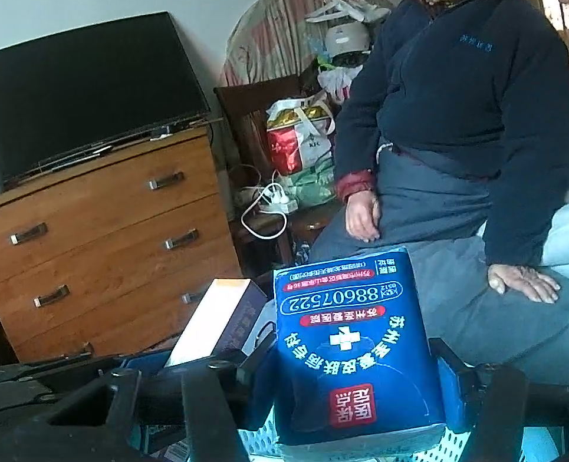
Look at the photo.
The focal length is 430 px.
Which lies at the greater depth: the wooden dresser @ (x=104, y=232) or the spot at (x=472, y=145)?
wooden dresser @ (x=104, y=232)
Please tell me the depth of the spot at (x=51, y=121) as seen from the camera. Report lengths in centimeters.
153.2
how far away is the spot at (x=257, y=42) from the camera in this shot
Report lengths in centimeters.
196.6
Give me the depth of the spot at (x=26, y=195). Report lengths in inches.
51.2
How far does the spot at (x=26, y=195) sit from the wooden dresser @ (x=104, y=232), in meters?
0.311
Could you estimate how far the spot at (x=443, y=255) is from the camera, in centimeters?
85.6
